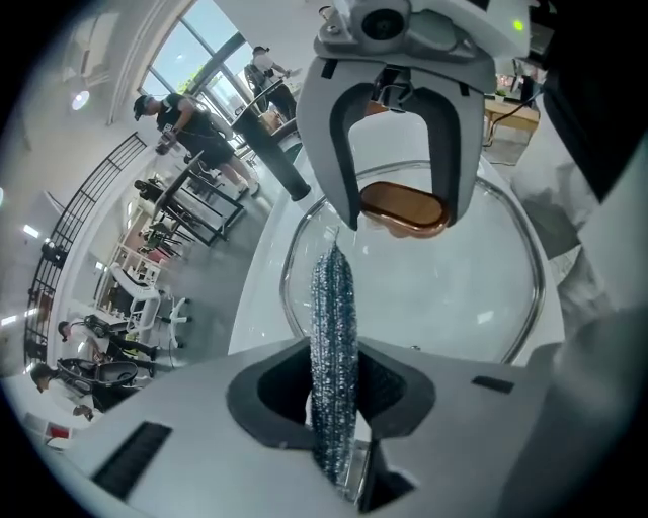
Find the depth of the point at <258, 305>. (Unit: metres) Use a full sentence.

By my estimate, the point at <258, 305> is 0.205 m from the camera.

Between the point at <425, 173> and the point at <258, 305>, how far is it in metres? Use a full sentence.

distance from the point at <258, 305> to the point at <425, 173> is roughly 0.332 m

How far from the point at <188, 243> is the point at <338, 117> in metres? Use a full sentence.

The direct distance between the point at <338, 117> and the point at <188, 243> works out to 3.413 m.

